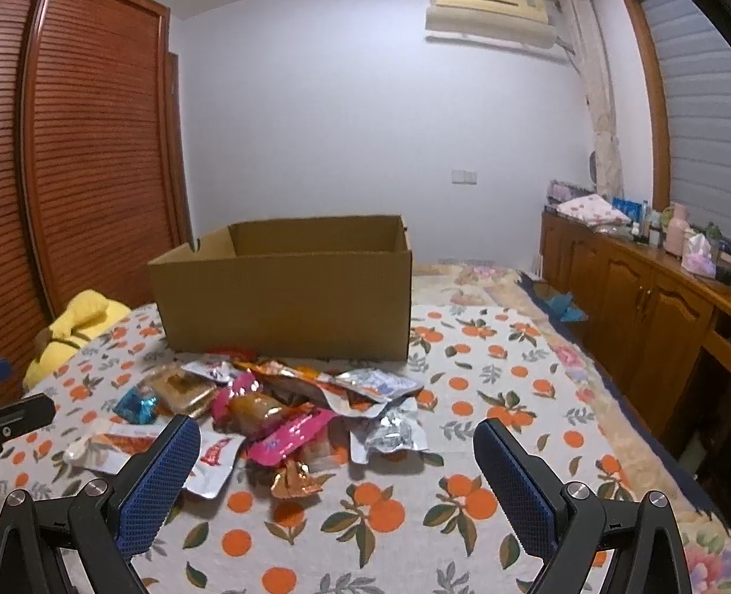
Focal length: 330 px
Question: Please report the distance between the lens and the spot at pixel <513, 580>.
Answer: Approx. 12.6 centimeters

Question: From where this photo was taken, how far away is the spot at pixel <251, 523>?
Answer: Approx. 17.1 centimeters

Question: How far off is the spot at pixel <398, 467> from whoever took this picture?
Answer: Approx. 22.2 centimeters

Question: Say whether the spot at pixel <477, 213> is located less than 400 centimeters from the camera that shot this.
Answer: Yes

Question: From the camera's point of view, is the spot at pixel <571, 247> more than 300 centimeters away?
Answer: No

